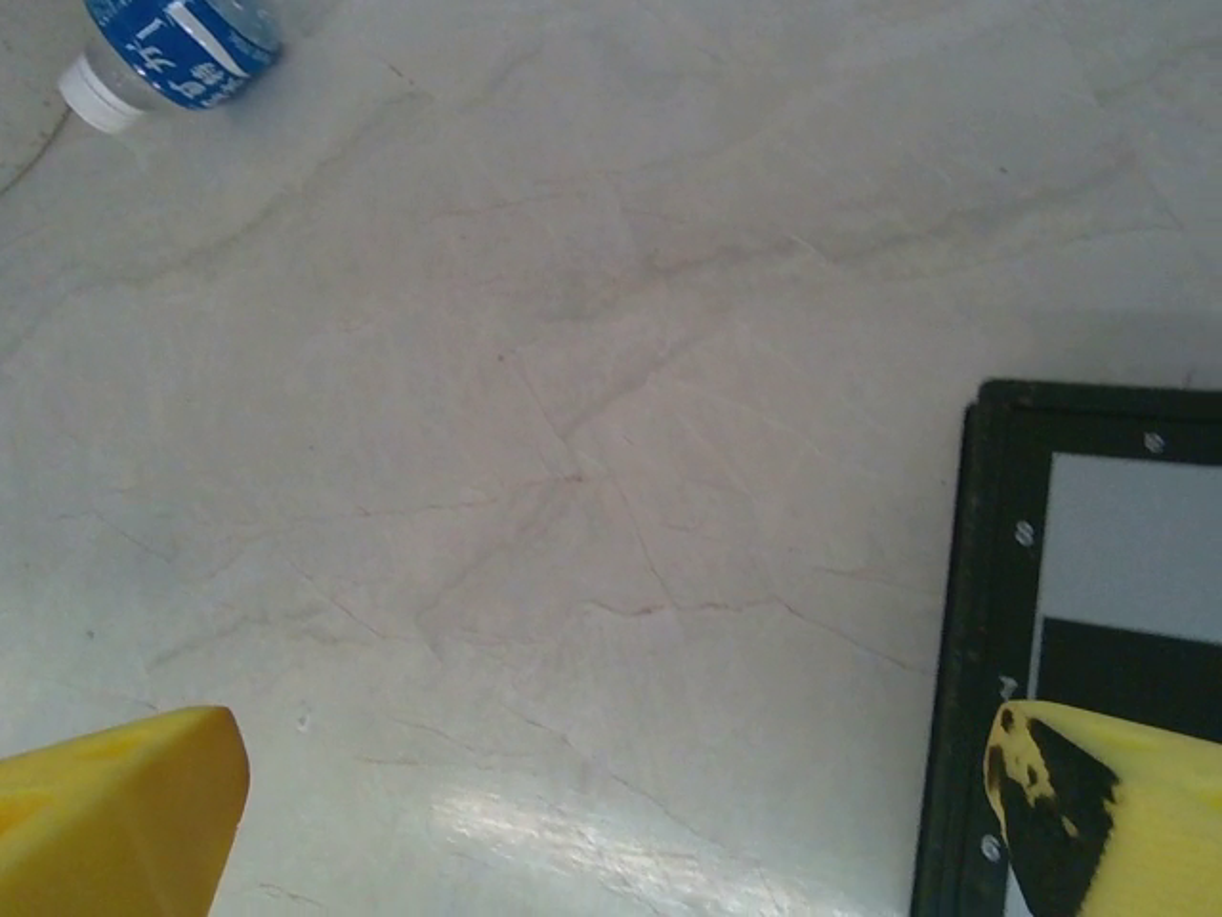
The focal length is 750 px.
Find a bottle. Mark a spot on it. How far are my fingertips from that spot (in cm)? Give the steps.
Where the fingertips would meet: pixel (614, 744), depth ≈ 9.3 cm
Bottle: pixel (155, 56), depth ≈ 31.2 cm
Ahead = object depth − fingertip depth = 31.2 − 9.3 = 21.9 cm
Right of the fingertips ≈ -18.9 cm
Down from the fingertips ≈ -20.5 cm
Total distance = √(ahead² + right² + down²) = √(21.9² + (-18.9)² + (-20.5)²) = 35.5 cm
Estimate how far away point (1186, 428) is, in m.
0.179
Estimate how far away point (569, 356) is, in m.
0.284
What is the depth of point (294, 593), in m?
0.322
